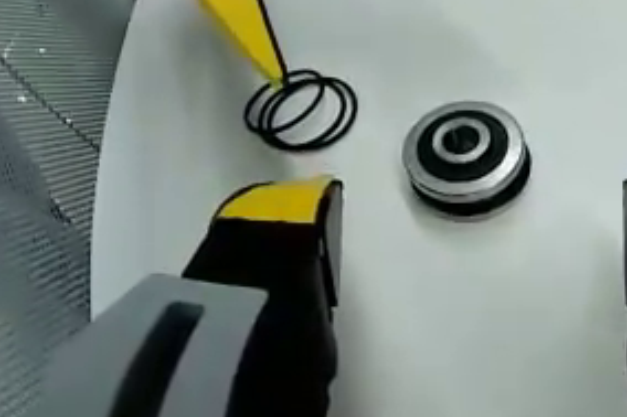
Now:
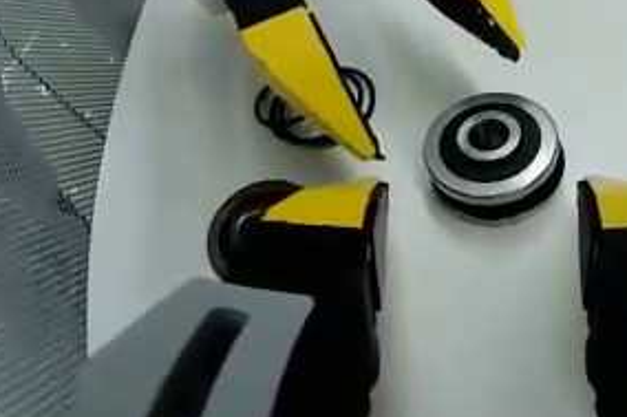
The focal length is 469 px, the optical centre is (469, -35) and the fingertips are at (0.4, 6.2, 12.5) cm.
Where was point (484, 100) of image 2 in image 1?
[458, 107]
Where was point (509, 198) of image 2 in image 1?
[480, 196]
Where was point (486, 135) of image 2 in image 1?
[459, 140]
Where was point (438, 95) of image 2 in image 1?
[416, 102]
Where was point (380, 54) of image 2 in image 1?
[363, 61]
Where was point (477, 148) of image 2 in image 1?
[451, 152]
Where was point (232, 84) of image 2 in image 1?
[224, 90]
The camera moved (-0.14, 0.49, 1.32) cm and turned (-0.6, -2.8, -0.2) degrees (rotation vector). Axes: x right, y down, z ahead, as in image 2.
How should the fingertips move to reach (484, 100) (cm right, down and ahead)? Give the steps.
In image 1: (458, 107)
Lens distortion: small
Corrected for the turn = (458, 107) rotated by (0.6, 2.8, 0.2) degrees = (480, 102)
Shift in x = 480 − 484 = -4 px, too small to triangulate
Estimated depth ≈ 15.4 cm
Right of the camera ≈ 0.5 cm
Down from the camera ≈ 4.6 cm
From the fingertips = (right, down, depth) − fingertips = (0.5, 4.6, 15.4) − (0.4, 6.2, 12.5) = (0.1, -1.6, 2.9) cm
Between the fingers? no
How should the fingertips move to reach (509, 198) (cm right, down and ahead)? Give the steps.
In image 1: (480, 196)
Lens distortion: too large to triangulate
Estimated depth ≈ 12.5 cm
Right of the camera ≈ 1.2 cm
Down from the camera ≈ 6.9 cm
From the fingertips = (right, down, depth) − fingertips = (1.2, 6.9, 12.5) − (0.4, 6.2, 12.5) = (0.8, 0.7, 0.0) cm
Between the fingers? yes
